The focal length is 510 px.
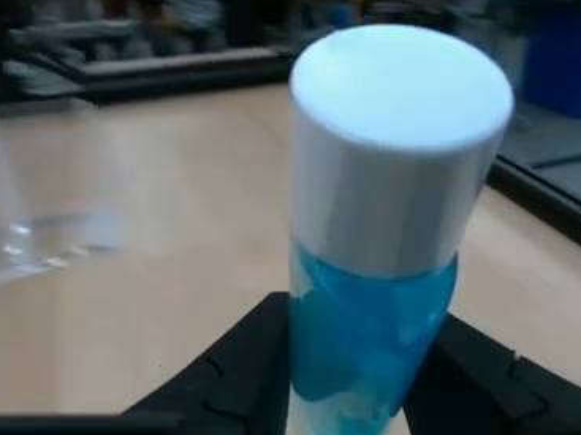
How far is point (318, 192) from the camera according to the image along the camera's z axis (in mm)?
60

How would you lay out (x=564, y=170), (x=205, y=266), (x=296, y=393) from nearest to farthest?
(x=296, y=393), (x=205, y=266), (x=564, y=170)

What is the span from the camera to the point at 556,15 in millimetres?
2806

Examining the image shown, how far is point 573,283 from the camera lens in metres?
0.294

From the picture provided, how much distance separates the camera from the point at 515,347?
25.1cm

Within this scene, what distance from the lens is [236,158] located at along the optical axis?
452mm

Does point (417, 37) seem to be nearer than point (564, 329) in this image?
Yes

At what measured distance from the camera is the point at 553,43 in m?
2.863

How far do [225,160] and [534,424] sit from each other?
0.411 meters

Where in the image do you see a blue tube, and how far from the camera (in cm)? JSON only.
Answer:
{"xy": [375, 253], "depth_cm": 6.1}

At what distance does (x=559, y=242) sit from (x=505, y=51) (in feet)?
9.145

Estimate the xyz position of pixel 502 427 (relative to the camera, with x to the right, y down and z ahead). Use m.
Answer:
(0.025, 0.025, 0.060)

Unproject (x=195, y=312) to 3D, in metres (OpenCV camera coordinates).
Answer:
(-0.051, 0.051, 0.277)

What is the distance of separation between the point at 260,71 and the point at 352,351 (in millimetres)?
597

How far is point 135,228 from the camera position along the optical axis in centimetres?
35.1

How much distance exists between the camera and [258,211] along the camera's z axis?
372 mm

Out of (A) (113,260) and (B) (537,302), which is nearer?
(B) (537,302)
